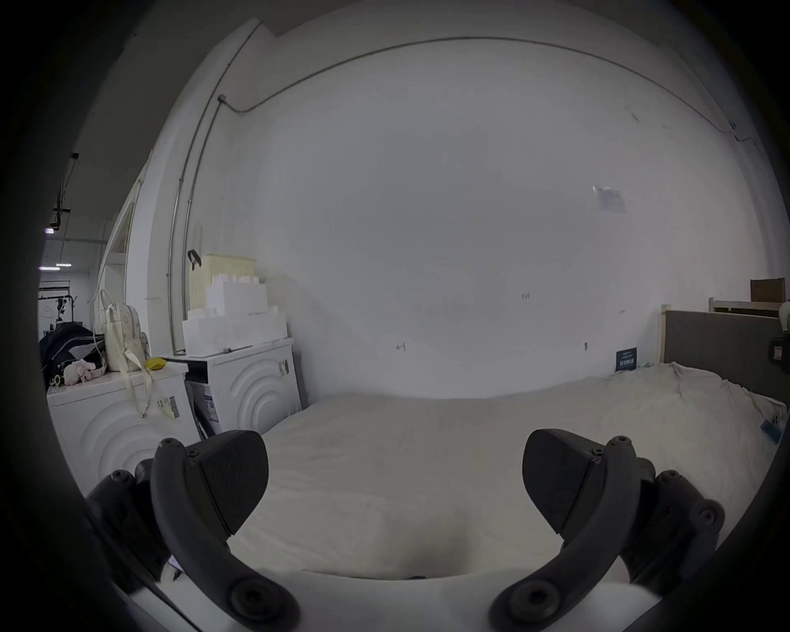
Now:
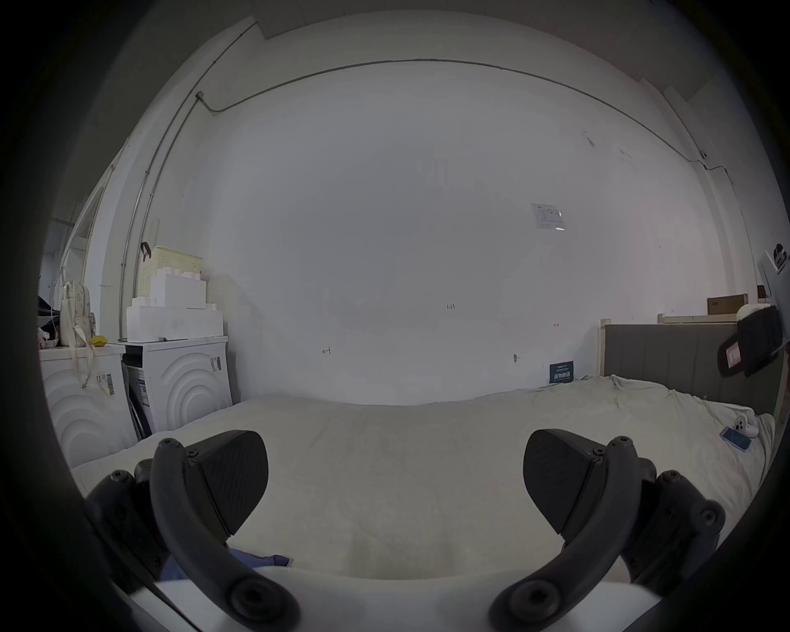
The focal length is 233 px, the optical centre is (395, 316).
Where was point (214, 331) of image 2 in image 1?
[278, 333]
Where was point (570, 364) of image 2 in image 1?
[634, 351]
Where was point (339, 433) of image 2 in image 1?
[429, 433]
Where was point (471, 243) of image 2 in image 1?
[540, 229]
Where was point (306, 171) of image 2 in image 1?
[358, 162]
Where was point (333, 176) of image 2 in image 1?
[388, 165]
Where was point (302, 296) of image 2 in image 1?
[371, 292]
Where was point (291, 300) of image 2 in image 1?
[359, 297]
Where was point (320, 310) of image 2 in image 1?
[392, 306]
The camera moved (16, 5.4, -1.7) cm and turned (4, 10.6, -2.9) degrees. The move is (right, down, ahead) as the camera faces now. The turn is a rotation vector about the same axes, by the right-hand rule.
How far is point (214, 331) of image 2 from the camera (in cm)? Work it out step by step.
In image 1: (278, 333)
Lens distortion: too large to triangulate
Depth by eye ≈ 106.1 cm
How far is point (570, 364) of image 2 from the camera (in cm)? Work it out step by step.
In image 1: (634, 351)
Lens distortion: too large to triangulate
Depth by eye ≈ 108.8 cm
